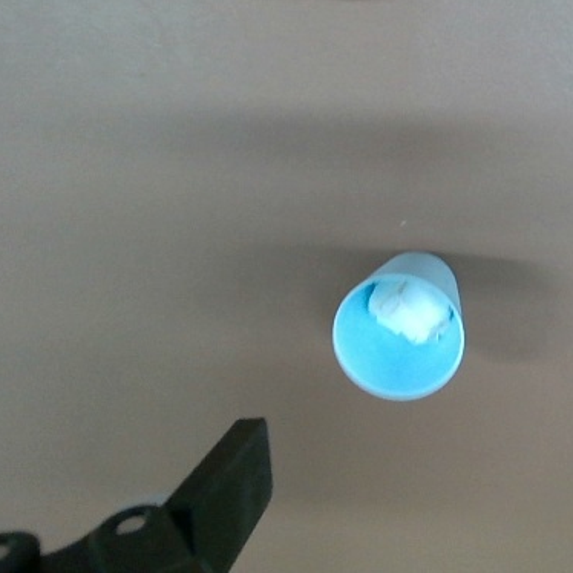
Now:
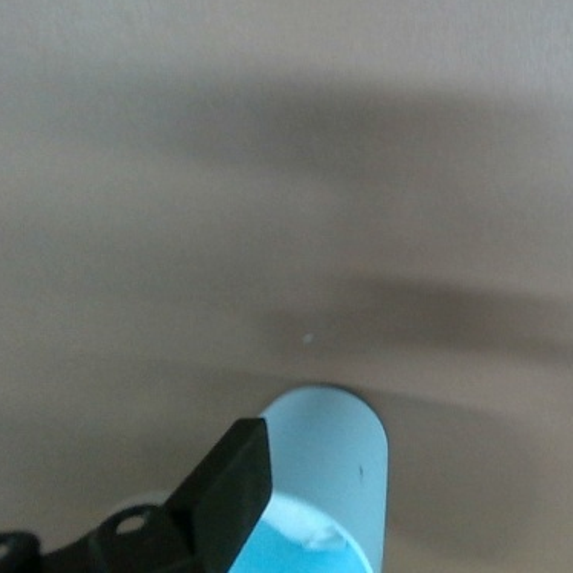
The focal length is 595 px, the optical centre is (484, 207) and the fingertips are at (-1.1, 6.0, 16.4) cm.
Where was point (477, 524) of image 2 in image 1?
[518, 336]
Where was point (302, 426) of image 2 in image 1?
[409, 266]
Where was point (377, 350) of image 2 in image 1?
[447, 226]
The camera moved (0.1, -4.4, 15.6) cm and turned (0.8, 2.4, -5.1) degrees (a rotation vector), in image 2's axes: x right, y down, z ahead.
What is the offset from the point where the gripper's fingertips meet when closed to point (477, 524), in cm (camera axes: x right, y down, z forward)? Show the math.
Match in image 1: (518, 336)
Lens distortion: small
With the camera's turn undone = (518, 336) rotated by (-0.8, -2.4, 5.1) degrees = (481, 346)
Disparity in y = 346 - 524 = -178 px
Pixels from centre = 346 - 207 = 139 px
Depth = (focal length · move down - pixels from centre · move ahead) / disparity = (595 · (-4.4) - 139 · 15.6) / (-178) = (-2618 - 2168.4) / (-178) = -4786.4 / (-178) = 26.9 cm
Right of the camera ≈ -0.3 cm
Down from the camera ≈ 14.5 cm
From the fingertips = (right, down, depth) - fingertips = (-0.3, 14.5, 26.9) - (-1.1, 6.0, 16.4) = (0.8, 8.5, 10.5) cm
Between the fingers? no
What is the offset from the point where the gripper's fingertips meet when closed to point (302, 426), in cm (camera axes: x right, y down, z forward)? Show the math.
Match in image 1: (409, 266)
Lens distortion: small
With the camera's turn undone = (409, 266) rotated by (-0.8, -2.4, 5.1) degrees = (378, 267)
Disparity in y = 267 - 426 = -159 px
Pixels from centre = 267 - 207 = 60 px
Depth = (focal length · move down - pixels from centre · move ahead) / disparity = (595 · (-4.4) - 60 · 15.6) / (-159) = (-2618 - 936) / (-159) = -3554 / (-159) = 22.4 cm
Right of the camera = (x - centre x) · depth / focal length = (302 - 484) · 22.4 / 595 = -6.9 cm
Down from the camera = (y - centre y) · depth / focal length = (426 - 207) · 22.4 / 595 = 8.2 cm
From the fingertips = (right, down, depth) - fingertips = (-6.9, 8.2, 22.4) - (-1.1, 6.0, 16.4) = (-5.8, 2.2, 6.0) cm
Between the fingers? no
